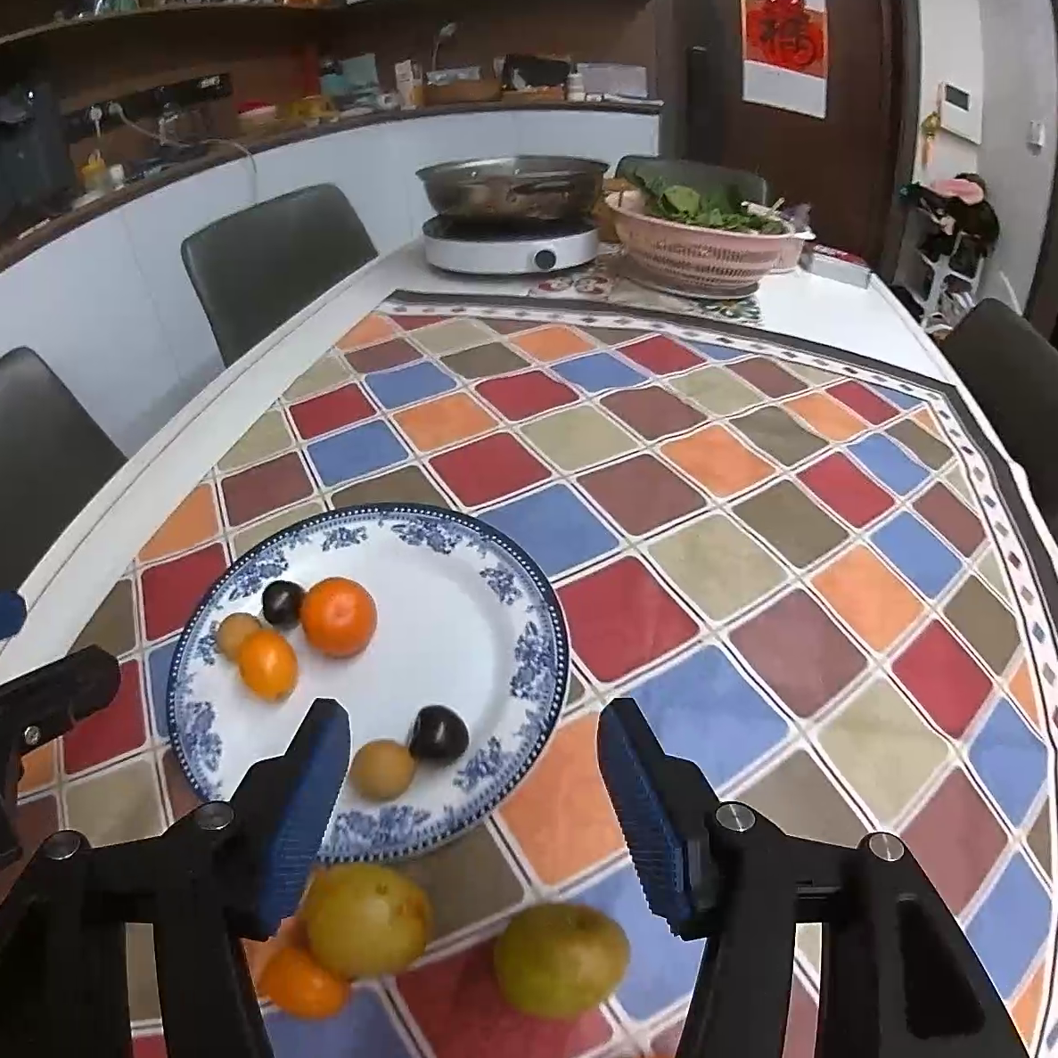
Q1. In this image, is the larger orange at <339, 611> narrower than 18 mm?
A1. no

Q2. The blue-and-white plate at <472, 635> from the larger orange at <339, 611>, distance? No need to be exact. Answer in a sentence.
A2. The estimated distance from the larger orange at <339, 611> to the blue-and-white plate at <472, 635> is 71 mm.

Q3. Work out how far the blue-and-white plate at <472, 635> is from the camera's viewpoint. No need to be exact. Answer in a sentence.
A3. The camera is separated from the blue-and-white plate at <472, 635> by 290 mm.

